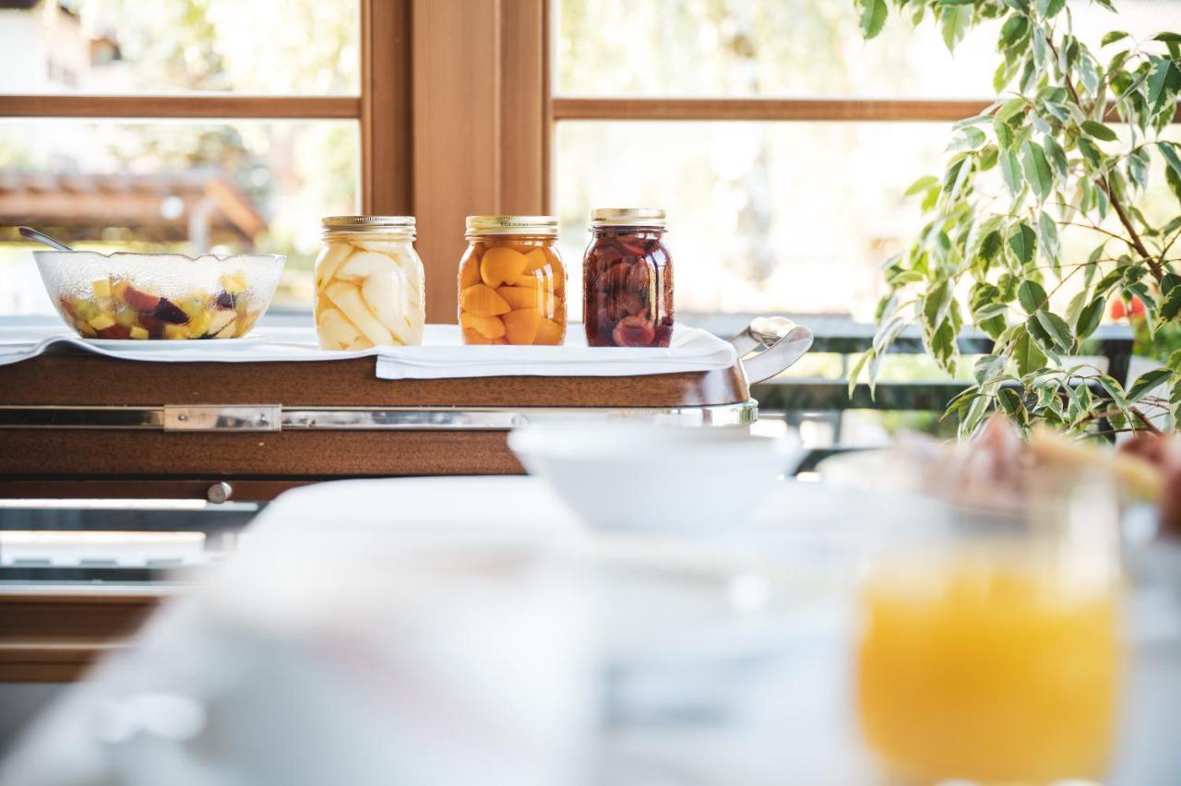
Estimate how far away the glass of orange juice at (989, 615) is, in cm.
32.1
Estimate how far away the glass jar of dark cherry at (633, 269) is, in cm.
118.7
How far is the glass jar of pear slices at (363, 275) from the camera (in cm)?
116.1
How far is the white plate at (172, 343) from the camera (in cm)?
112.1
